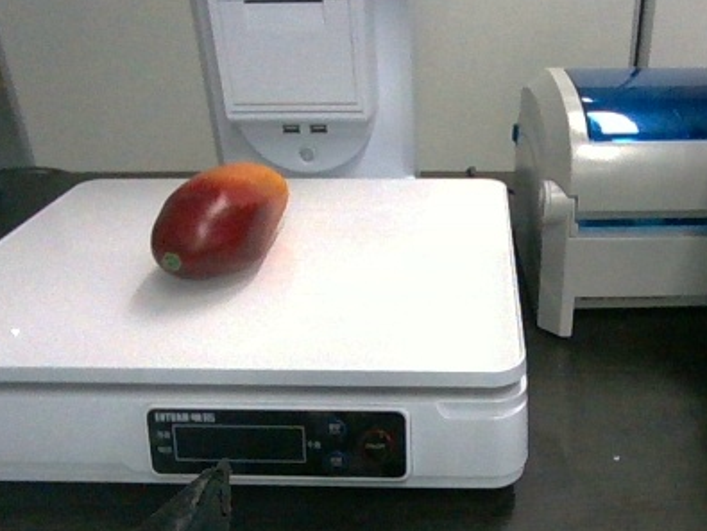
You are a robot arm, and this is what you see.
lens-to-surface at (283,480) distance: 37.1 centimeters
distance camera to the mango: 42.3 centimeters
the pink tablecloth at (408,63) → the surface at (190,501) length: Not in frame
